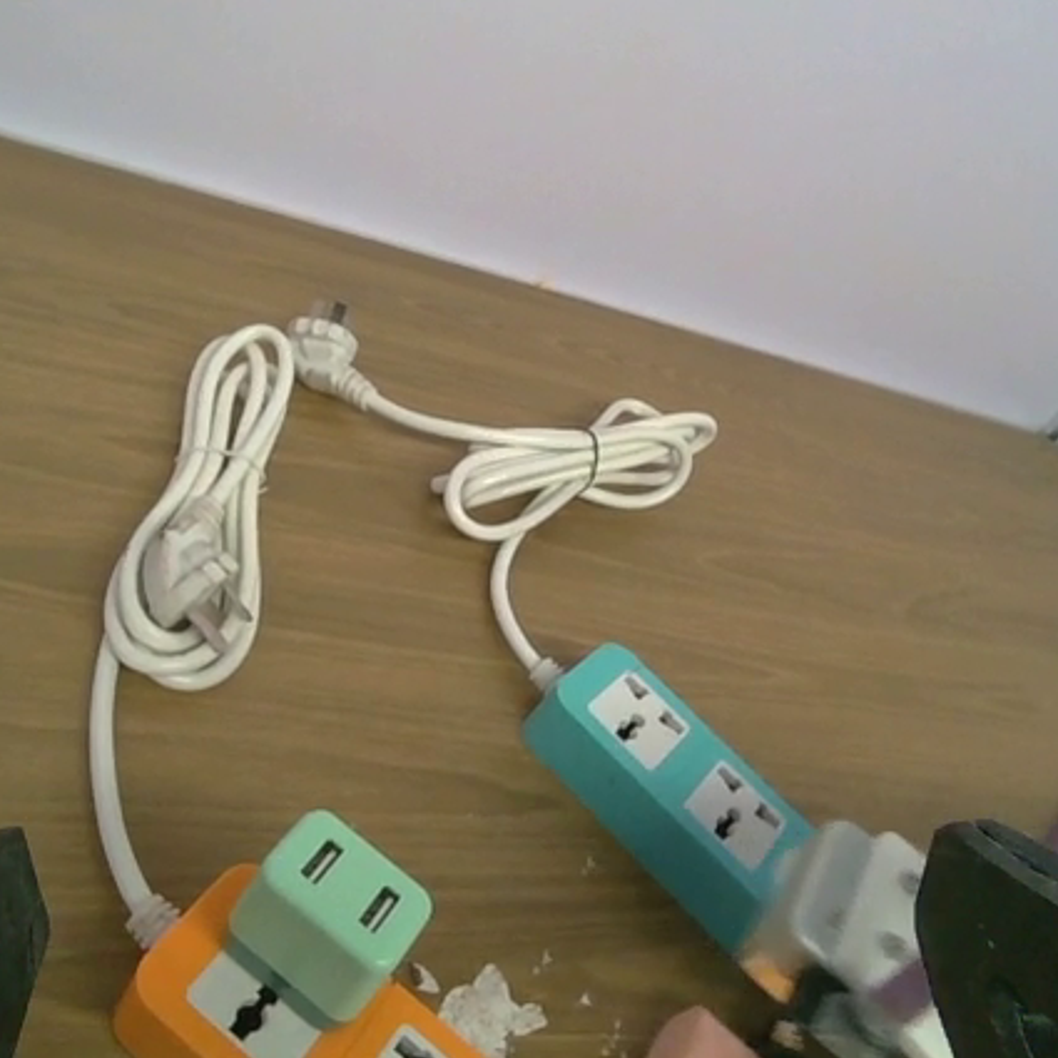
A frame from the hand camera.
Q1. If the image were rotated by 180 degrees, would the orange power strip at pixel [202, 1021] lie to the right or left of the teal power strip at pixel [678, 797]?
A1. right

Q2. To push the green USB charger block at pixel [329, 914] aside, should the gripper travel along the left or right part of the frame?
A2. left

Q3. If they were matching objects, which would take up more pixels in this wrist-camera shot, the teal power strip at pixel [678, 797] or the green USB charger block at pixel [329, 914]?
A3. the green USB charger block

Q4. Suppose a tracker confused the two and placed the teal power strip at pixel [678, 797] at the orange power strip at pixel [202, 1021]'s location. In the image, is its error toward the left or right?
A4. left

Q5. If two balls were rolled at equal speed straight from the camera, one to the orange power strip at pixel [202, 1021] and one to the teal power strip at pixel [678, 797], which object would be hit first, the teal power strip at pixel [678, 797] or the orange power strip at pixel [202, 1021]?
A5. the orange power strip

